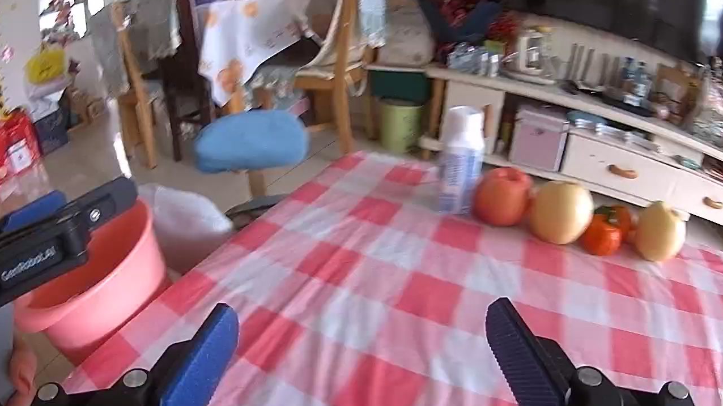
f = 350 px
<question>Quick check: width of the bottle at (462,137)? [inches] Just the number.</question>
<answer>2.0</answer>
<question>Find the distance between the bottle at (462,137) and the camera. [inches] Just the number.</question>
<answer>15.3</answer>
